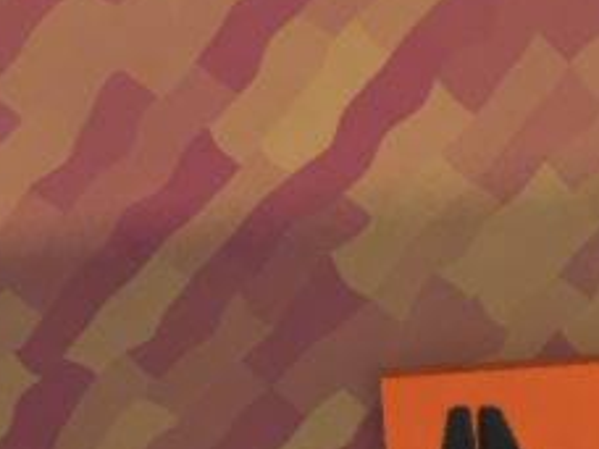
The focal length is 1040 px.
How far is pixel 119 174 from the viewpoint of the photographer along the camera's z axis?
0.715 ft

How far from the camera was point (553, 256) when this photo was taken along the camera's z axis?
8.49 inches

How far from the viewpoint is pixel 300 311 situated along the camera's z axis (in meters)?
0.224

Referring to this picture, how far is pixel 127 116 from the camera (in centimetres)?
21.4

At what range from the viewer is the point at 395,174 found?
0.213m

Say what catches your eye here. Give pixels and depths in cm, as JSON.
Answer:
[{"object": "tile", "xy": [560, 439], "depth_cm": 22.3}]
